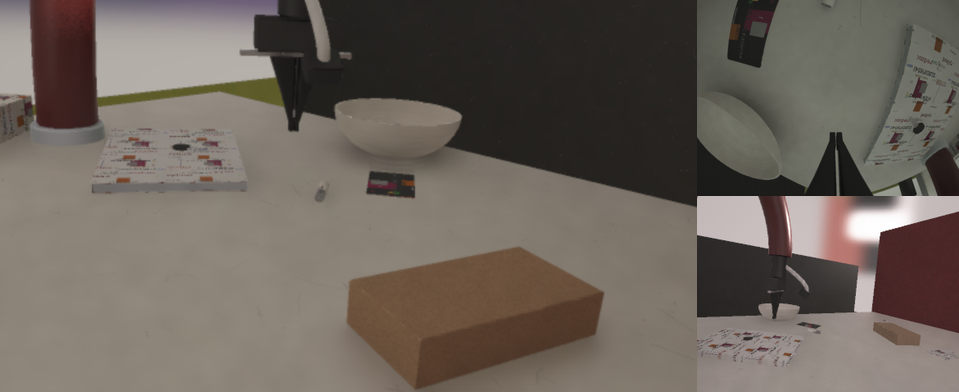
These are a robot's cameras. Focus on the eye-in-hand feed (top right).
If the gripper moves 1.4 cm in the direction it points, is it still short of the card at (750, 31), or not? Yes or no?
yes
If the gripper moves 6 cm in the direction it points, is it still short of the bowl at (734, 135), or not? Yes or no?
no
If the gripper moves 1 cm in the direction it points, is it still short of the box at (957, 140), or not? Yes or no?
yes
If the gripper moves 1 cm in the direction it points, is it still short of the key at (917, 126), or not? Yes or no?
yes
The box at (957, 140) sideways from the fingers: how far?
351 mm right to line up with the box at (957, 140).
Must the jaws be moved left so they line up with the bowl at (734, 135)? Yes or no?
yes
